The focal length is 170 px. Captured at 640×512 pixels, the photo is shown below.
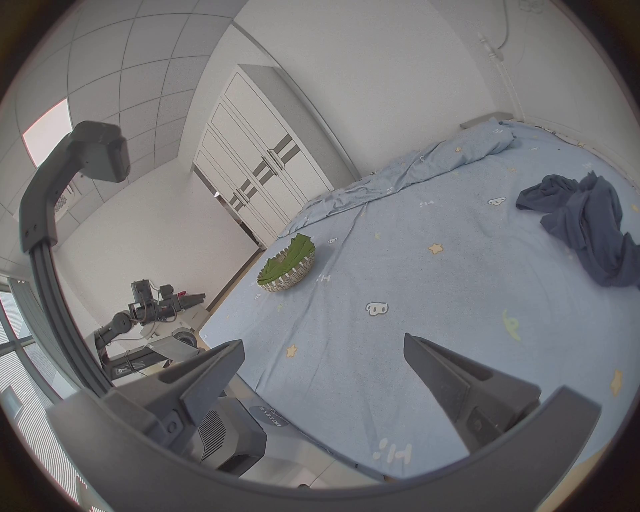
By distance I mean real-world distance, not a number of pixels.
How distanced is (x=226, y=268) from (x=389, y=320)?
3798mm

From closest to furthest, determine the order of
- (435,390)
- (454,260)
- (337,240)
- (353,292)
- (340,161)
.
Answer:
(435,390) → (454,260) → (353,292) → (337,240) → (340,161)

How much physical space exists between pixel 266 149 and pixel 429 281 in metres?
1.745

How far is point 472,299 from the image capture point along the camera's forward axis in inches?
8.82

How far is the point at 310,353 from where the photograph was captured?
35.3cm

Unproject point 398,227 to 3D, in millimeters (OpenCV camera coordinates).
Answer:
(253, -93, 519)

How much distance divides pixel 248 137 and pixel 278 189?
627 mm

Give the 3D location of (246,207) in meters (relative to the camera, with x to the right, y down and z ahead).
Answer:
(-0.997, -0.669, 2.201)

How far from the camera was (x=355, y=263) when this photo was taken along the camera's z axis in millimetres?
517

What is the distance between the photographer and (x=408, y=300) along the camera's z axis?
31.0 centimetres

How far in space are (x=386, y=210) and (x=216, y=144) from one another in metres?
2.088

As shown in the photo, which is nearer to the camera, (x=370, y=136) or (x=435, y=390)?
(x=435, y=390)

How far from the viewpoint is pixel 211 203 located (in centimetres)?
333.2

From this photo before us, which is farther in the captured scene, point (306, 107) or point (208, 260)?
point (208, 260)

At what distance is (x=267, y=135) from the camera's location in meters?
1.359

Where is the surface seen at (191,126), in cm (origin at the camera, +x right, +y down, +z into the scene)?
(-217.5, -221.3, 208.2)

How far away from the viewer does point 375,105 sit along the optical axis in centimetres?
122.2

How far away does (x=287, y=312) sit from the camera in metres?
0.527

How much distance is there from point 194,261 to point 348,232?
11.374 ft

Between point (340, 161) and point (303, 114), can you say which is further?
point (340, 161)

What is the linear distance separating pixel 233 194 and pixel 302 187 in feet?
3.715

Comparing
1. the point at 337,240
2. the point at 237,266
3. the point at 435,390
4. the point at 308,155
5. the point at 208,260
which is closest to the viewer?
the point at 435,390

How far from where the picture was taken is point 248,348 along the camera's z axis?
49.8 centimetres
